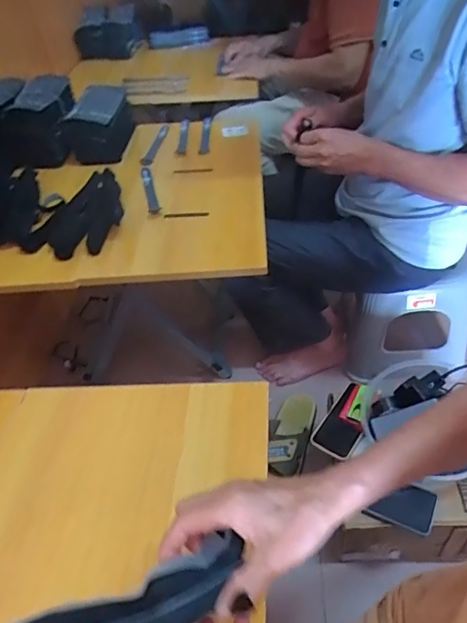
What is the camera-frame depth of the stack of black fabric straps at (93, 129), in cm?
98.6
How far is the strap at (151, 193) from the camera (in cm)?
88.5
